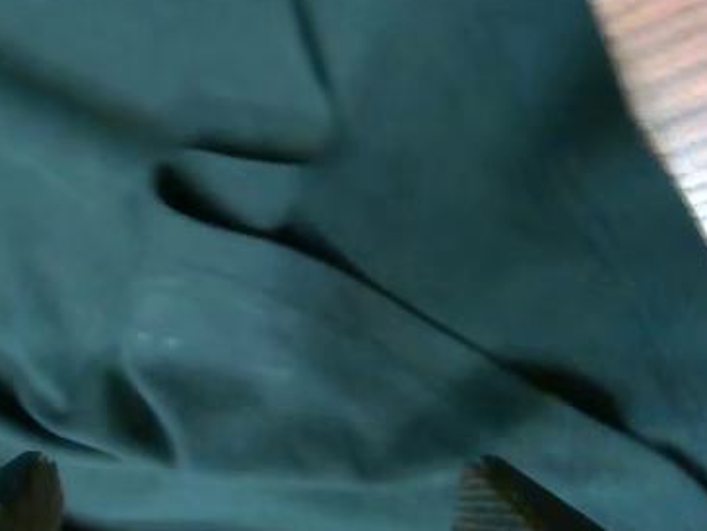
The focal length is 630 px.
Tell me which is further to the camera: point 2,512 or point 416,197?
point 416,197

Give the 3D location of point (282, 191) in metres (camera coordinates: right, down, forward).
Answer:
(-0.019, -0.020, 0.168)

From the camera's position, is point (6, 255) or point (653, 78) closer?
point (653, 78)

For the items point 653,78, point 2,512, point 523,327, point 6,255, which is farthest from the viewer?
point 6,255

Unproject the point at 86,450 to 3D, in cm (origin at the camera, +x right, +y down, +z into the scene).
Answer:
(-10.5, 7.3, 23.6)

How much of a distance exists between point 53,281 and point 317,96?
112mm

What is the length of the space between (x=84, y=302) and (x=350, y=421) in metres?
0.096

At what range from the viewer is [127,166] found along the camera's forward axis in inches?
6.85

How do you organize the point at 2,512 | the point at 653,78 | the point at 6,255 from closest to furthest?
the point at 2,512, the point at 653,78, the point at 6,255

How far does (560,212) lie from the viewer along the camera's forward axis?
162 mm

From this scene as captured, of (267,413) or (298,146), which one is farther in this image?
(267,413)

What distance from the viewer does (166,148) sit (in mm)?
170

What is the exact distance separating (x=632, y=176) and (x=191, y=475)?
17.5 centimetres

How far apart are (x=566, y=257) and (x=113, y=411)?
16.1 cm

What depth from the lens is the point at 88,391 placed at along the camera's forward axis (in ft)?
0.726

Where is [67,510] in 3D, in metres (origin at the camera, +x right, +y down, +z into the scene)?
(-0.123, 0.106, 0.257)

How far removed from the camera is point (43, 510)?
8.6cm

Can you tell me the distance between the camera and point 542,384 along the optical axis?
0.186m

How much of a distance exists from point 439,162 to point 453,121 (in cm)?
1.0

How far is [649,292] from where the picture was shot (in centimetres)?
16.9

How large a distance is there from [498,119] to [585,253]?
4.1 cm

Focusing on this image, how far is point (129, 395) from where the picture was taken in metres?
0.217

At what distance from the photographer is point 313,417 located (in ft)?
0.675
